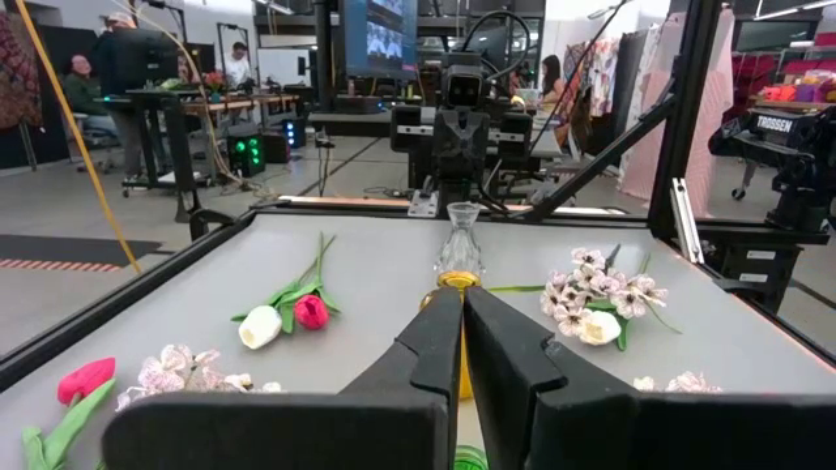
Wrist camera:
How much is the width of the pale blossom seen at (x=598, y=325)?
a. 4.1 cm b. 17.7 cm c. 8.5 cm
a.

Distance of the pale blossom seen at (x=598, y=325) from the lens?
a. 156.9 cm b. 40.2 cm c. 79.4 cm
b.

